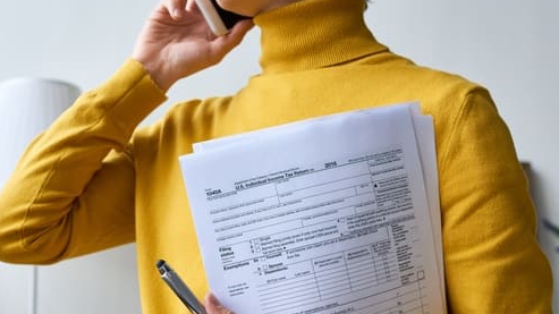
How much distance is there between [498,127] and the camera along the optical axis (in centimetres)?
80

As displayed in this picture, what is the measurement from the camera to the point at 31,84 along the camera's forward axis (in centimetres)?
173

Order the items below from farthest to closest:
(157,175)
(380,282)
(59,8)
(59,8), (157,175), (380,282)

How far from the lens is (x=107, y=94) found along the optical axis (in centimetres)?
93

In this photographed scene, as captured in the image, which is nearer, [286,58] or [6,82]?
[286,58]

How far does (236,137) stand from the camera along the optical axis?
72cm

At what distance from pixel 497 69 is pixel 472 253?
1.19 m

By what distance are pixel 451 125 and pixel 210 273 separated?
0.93 feet

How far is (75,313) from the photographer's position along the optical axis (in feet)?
6.14

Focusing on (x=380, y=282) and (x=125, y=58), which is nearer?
(x=380, y=282)

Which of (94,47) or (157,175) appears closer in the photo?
(157,175)

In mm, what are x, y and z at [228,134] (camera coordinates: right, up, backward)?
(-61, 27, -926)

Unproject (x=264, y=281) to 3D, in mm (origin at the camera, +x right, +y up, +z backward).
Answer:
(-13, -111, -696)

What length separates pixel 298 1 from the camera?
3.14 feet

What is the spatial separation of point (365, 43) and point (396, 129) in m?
0.25

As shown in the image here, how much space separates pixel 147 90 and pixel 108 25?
3.79 feet

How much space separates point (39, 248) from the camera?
952mm

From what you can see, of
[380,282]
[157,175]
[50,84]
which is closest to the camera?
[380,282]

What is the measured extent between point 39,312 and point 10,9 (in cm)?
83

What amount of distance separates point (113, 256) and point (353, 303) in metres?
1.28

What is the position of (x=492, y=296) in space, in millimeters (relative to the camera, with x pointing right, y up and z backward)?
(197, -129, -732)

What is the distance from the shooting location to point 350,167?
0.70 meters

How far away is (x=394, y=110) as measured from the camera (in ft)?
2.37
